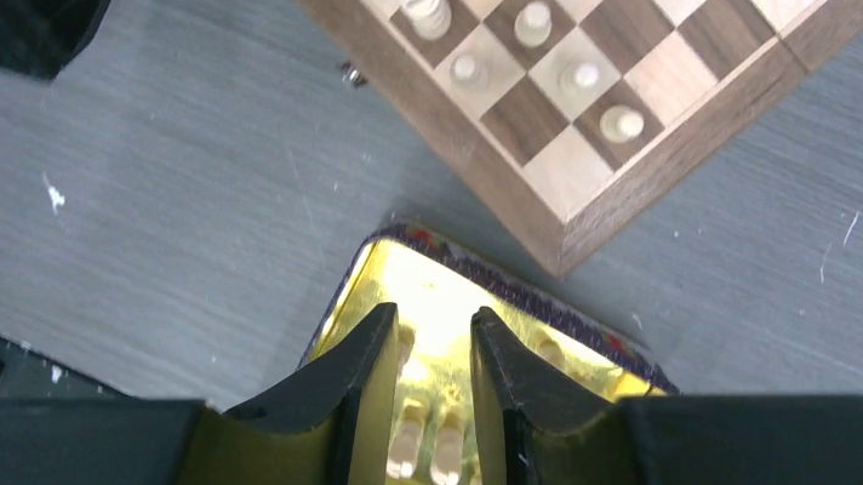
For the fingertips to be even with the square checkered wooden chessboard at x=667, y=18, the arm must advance 14.3 centimeters.
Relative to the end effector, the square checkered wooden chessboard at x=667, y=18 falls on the right.
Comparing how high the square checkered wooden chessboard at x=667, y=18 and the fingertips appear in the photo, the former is higher.
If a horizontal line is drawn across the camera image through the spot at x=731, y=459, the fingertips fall above it.
